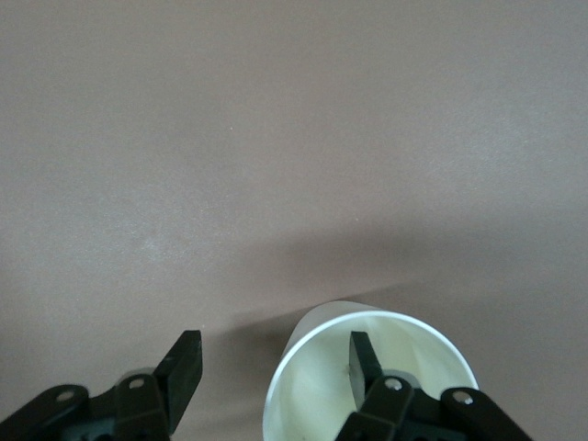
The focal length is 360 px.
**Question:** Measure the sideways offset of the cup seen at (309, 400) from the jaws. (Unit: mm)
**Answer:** Right by 17 mm

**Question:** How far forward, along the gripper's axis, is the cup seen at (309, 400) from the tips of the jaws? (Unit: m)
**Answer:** 0.027 m

